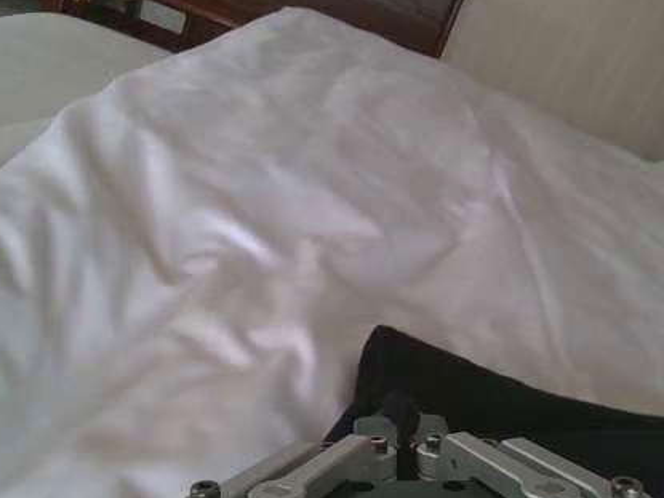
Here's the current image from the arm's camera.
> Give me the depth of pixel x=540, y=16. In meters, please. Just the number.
3.236
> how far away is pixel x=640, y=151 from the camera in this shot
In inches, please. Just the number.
136.4
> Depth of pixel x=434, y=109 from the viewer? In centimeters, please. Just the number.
91.2
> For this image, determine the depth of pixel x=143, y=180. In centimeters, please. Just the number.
40.3
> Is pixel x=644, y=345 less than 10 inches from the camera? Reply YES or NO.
NO.
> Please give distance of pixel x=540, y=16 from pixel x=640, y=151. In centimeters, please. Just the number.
94.4
